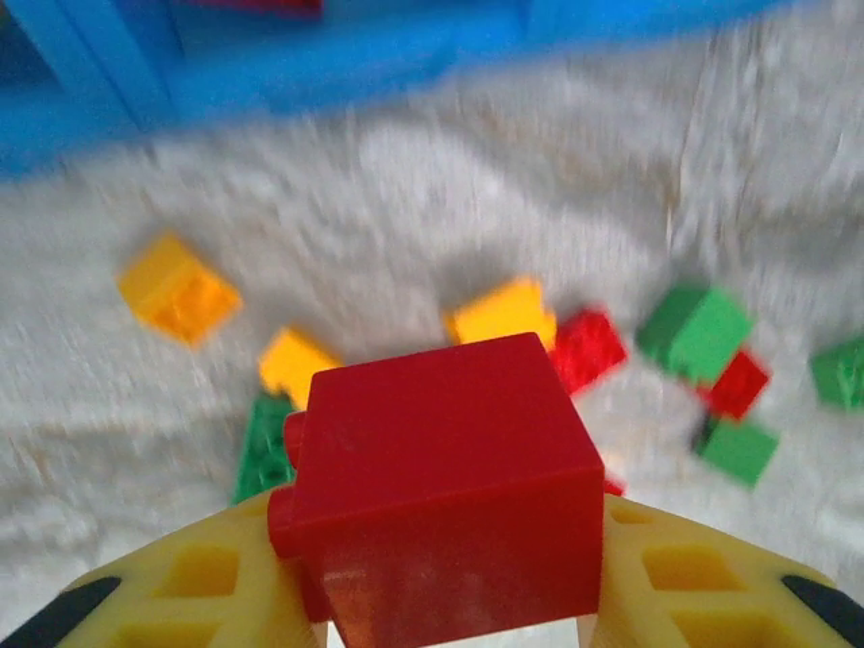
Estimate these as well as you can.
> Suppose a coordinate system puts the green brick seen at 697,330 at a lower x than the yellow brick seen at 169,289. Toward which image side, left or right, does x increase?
left
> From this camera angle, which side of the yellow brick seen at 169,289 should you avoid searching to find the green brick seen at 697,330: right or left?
left
